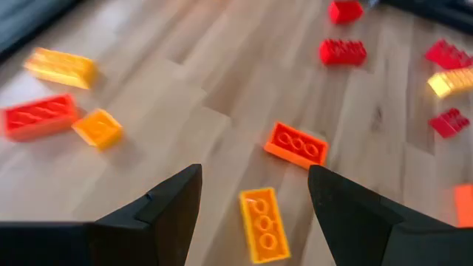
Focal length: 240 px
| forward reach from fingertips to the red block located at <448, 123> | 0.209 m |
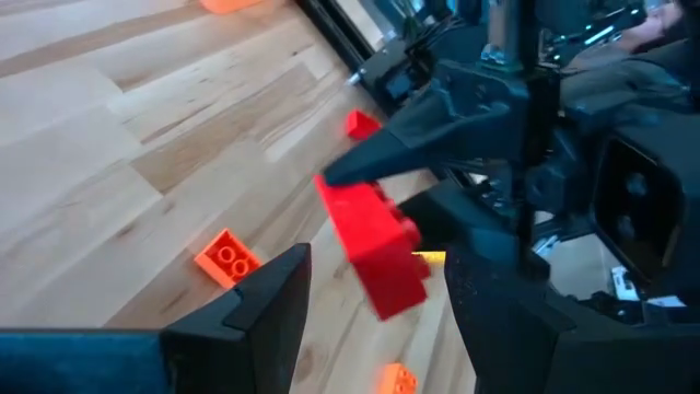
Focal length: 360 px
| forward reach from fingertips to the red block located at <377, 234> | 0.006 m |
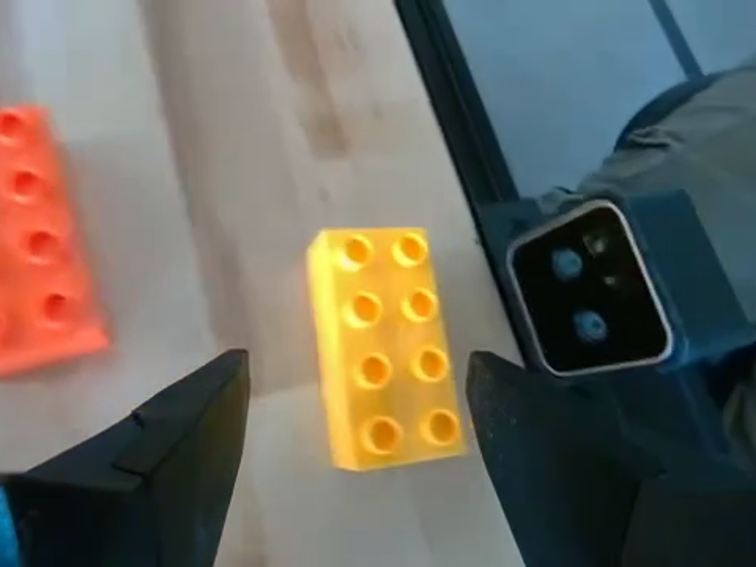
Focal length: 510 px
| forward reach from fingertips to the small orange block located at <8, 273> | 0.015 m |
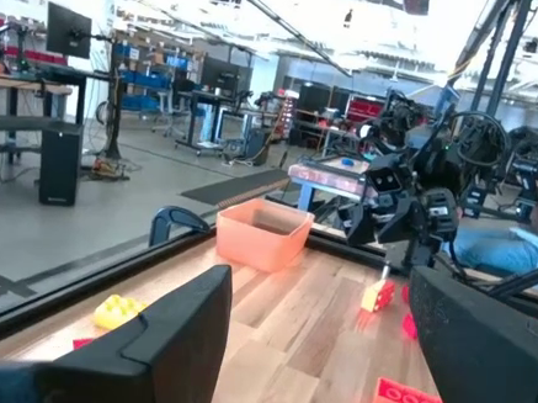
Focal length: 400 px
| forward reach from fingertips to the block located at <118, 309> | 0.259 m |
